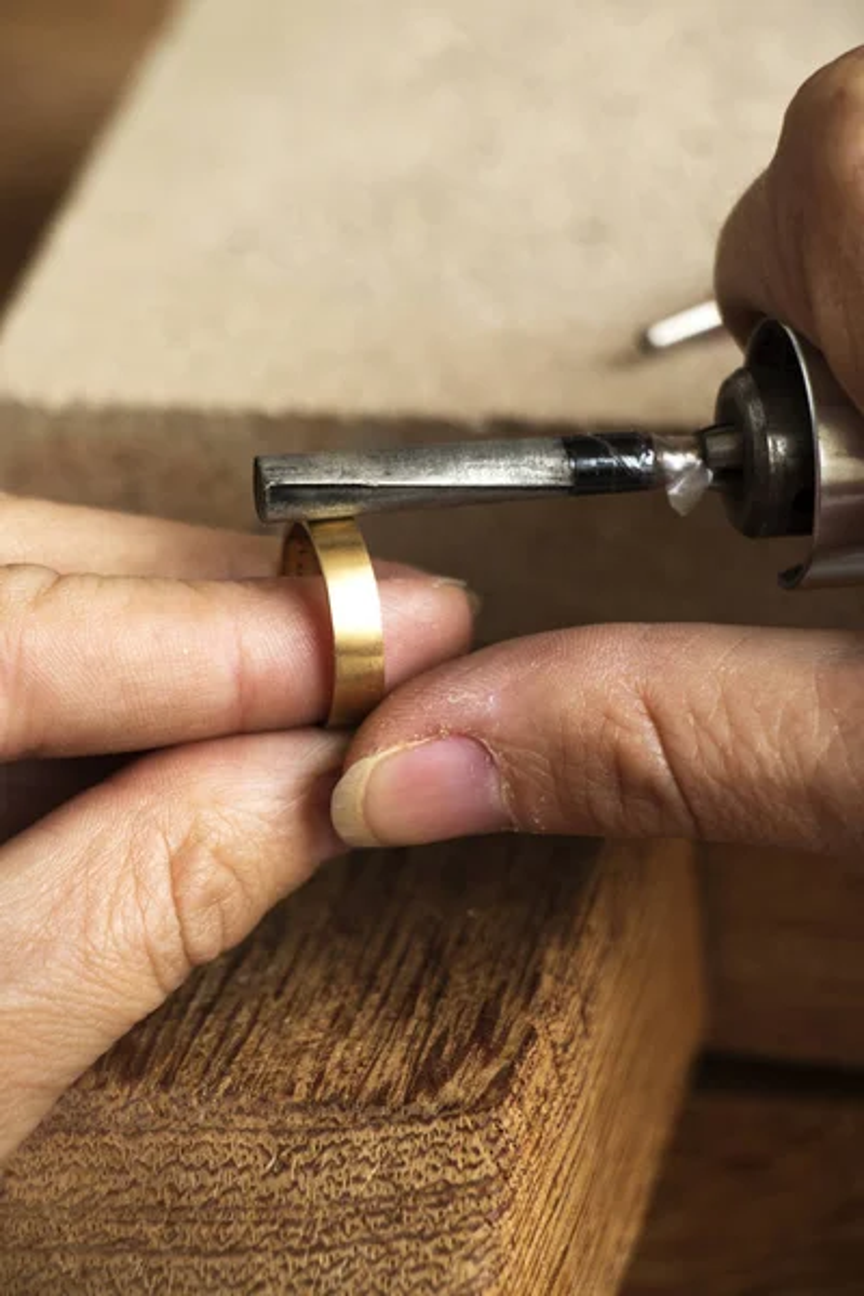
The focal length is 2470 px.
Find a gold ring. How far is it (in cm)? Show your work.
Position in the image: (346, 612)
Opposite edges: (325, 521), (366, 716)
Size in the image = √((366 − 325)² + (716 − 521)²) = 199 px
Actual size ≈ 1.9 cm
Distance = focal length × actual size / size in the image = 2470 × 1.9 / 199 = 23.6 cm
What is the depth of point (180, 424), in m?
0.292
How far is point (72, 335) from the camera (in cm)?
30.6
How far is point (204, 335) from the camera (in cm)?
30.4
